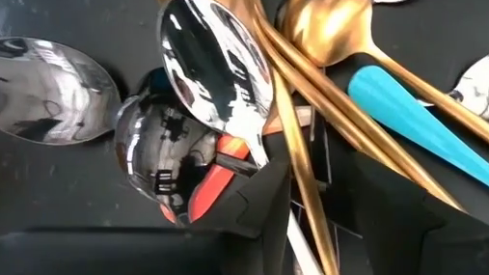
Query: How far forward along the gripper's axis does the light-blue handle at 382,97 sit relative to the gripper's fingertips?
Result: 0.005 m.
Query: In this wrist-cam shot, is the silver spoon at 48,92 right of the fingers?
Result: No.
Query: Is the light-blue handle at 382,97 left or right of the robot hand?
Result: Right.
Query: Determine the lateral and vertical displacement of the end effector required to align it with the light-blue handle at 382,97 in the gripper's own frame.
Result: 0.021 m to the right, then 0.023 m up.
